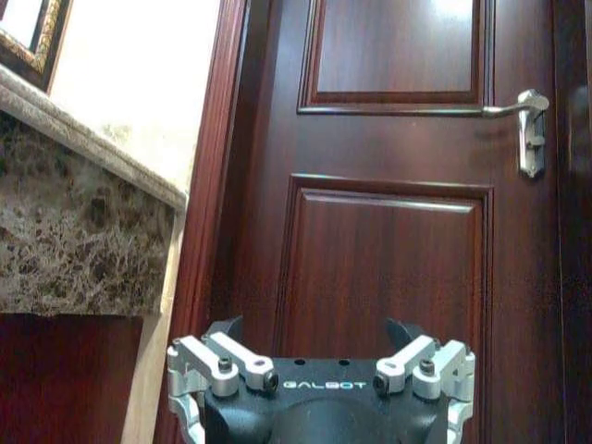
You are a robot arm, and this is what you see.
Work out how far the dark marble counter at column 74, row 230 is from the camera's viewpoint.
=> 44.4 centimeters
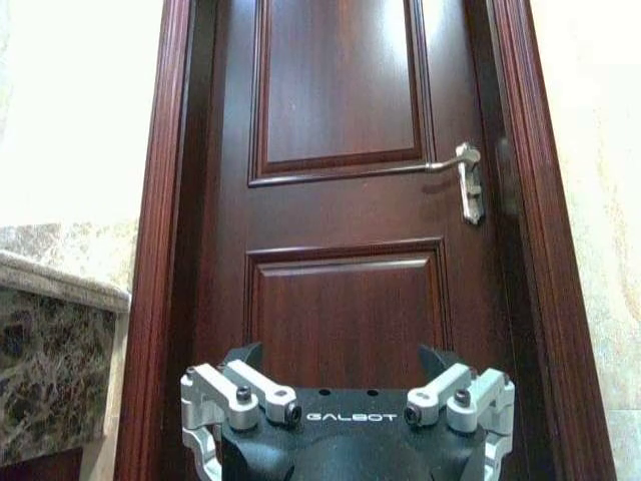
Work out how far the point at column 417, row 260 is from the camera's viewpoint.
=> 70.5 centimeters
